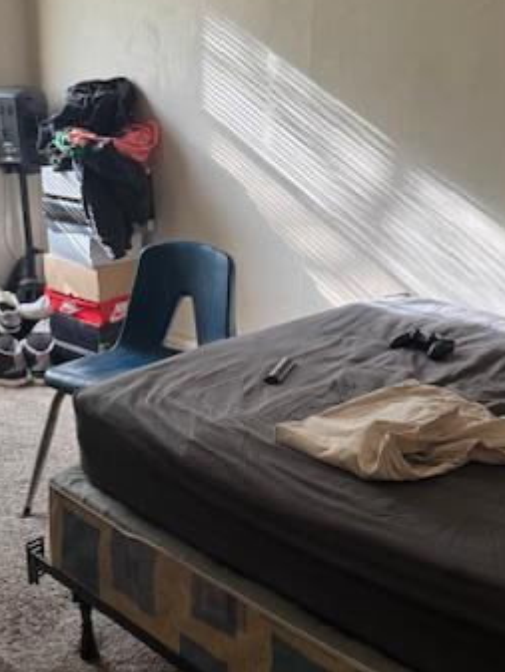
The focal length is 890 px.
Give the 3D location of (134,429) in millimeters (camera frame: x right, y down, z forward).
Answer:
(-252, 201, 1950)

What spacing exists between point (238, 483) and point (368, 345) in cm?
82

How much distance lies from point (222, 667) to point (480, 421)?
687 millimetres

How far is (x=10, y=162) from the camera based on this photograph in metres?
4.37

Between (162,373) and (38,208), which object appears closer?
(162,373)

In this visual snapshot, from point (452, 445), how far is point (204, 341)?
129 cm

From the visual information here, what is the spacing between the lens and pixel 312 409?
1.94 meters

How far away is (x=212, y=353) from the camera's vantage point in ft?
7.54

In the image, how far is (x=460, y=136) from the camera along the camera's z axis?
2914 millimetres

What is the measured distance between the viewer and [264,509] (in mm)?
1652

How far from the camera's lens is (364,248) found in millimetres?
3284

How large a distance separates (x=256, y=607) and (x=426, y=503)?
38cm

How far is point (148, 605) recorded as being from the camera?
1.90 m

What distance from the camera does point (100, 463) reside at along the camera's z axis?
2.05 meters

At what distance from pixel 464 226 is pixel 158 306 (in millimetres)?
1061

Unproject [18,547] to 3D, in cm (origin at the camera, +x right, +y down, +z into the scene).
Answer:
(-67, 61, 265)

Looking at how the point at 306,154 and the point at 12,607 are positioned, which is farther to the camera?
the point at 306,154

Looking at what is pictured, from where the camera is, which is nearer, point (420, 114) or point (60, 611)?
point (60, 611)

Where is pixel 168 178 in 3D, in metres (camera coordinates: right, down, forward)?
(-0.38, -0.72, 4.02)

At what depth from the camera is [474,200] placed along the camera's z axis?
2.92 meters

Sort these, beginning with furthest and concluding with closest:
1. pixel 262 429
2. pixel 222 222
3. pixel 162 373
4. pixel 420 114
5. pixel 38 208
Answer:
pixel 38 208 → pixel 222 222 → pixel 420 114 → pixel 162 373 → pixel 262 429

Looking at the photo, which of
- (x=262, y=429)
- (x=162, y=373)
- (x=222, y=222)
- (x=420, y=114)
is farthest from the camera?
(x=222, y=222)

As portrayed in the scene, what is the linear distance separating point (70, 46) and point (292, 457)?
3.27m
